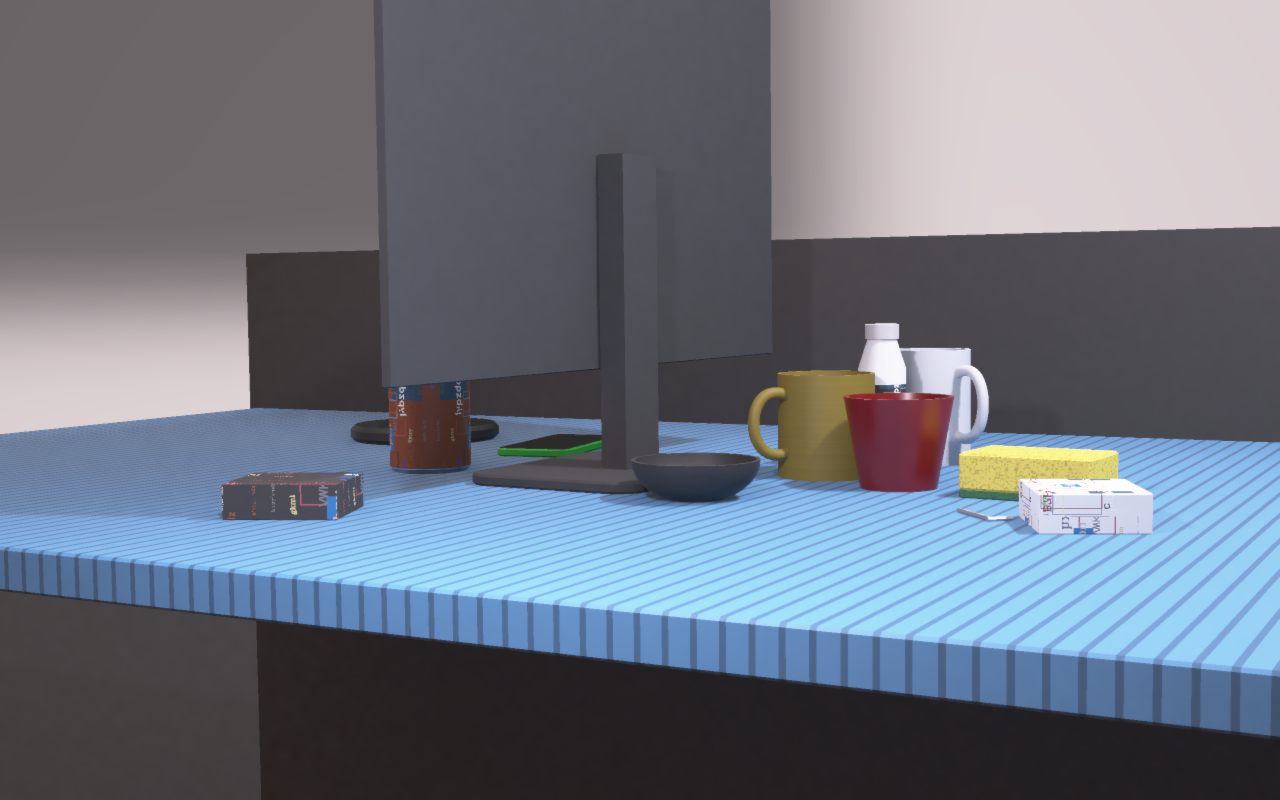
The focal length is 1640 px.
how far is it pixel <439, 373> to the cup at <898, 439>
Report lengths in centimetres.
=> 37 centimetres.
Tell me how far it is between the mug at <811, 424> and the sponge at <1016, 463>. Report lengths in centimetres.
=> 20 centimetres.
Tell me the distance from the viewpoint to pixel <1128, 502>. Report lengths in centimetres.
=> 108 centimetres.
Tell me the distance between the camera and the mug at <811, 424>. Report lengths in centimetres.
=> 139 centimetres.
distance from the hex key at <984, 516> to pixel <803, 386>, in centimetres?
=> 28 centimetres.
